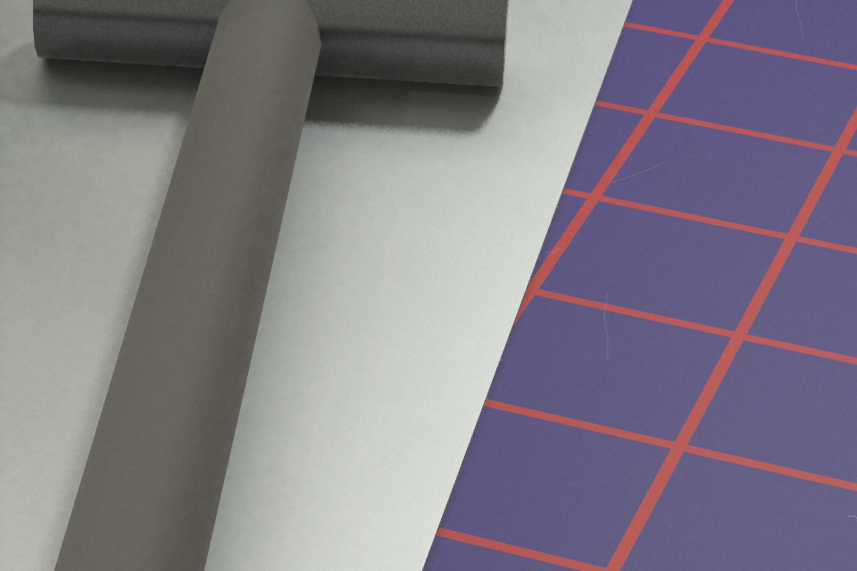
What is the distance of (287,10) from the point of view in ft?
2.179

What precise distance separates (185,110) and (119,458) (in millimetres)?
184

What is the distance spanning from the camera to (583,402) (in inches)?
22.51

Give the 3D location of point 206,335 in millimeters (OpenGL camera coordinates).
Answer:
(-41, -9, -539)

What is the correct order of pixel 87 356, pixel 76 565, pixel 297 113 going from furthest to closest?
1. pixel 297 113
2. pixel 87 356
3. pixel 76 565

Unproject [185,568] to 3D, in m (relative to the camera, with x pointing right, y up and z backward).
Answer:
(-0.040, -0.047, -0.483)

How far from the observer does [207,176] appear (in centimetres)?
59.1

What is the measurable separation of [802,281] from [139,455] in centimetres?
17.6

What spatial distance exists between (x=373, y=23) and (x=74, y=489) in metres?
0.176

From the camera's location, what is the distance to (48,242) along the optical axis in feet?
2.022

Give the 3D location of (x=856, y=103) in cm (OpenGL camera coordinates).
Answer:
(10.2, 4.3, -69.2)

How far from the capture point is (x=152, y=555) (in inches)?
18.84

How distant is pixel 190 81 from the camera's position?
26.97 inches

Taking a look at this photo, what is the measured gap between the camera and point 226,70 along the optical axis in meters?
0.635

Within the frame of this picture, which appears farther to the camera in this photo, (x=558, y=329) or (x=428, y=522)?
(x=558, y=329)

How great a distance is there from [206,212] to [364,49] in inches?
4.31

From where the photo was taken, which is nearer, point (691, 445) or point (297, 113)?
point (691, 445)

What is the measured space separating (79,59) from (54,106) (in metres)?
0.020

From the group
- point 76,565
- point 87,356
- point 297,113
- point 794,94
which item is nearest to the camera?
point 76,565

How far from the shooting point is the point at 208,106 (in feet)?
2.041

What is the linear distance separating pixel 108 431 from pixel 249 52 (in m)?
0.151

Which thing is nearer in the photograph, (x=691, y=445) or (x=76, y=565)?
(x=76, y=565)

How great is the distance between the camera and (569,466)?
21.73 inches
